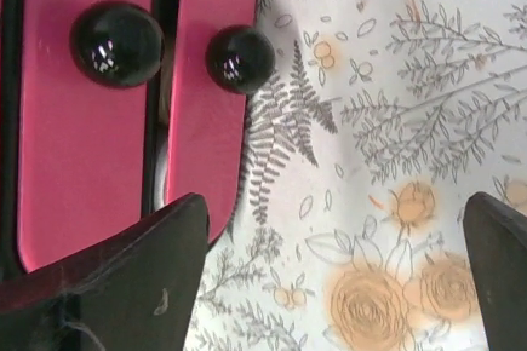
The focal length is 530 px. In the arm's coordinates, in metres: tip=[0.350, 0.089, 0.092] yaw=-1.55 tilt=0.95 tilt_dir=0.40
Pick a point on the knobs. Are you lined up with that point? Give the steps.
Knobs: at (239, 58)
Spot straight below the gripper: (433, 178)
Gap right in the image ≈ -0.071 m
Gap up in the image ≈ 0.052 m
Image right, in the arm's axes = (cos(yaw), sin(yaw)) = (cos(-1.55), sin(-1.55)) = (0.021, -1.000)
Image up, in the arm's axes = (-sin(yaw), cos(yaw)) = (1.000, 0.021)
Move = gap right · image right + gap up · image up = -0.071 · (0.021, -1.000) + 0.052 · (1.000, 0.021) = (0.051, 0.072) m
Target = tip + move = (0.350, 0.089) + (0.051, 0.072) = (0.401, 0.161) m
Distance to move = √(0.051² + 0.072²) = 0.088 m
Lined up (within 0.02 m)? 0.088 ≥ 0.02, so no
